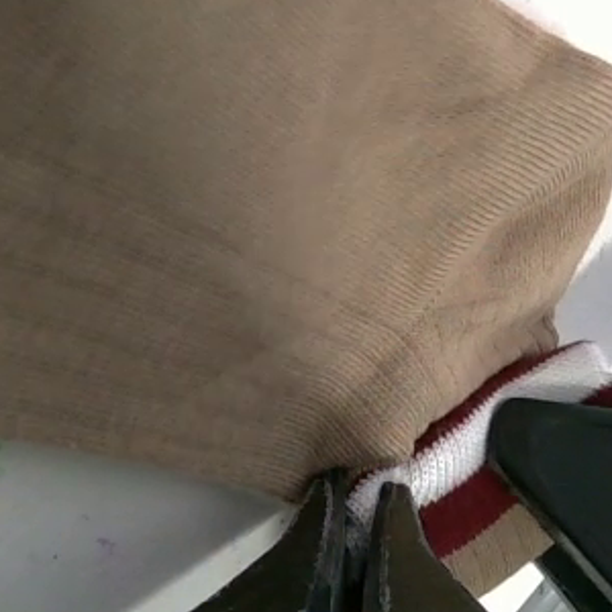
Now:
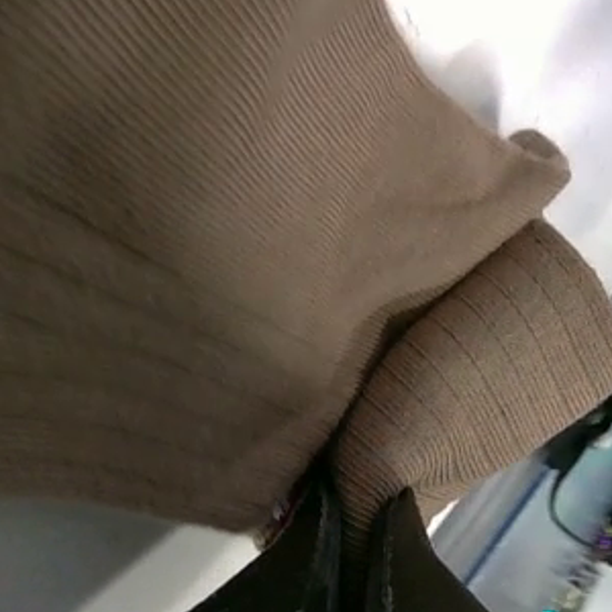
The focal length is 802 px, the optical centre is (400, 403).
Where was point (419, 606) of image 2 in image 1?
on the gripper
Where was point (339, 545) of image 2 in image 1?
on the gripper
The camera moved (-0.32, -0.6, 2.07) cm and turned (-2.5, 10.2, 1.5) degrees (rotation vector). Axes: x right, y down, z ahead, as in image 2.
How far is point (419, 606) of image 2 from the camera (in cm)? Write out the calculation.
Same point in image 1: it moves with the camera, so can't triangulate
Estimated depth: about 8.7 cm
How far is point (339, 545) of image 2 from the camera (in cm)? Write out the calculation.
Same point in image 1: it moves with the camera, so can't triangulate
Estimated depth: about 11.1 cm
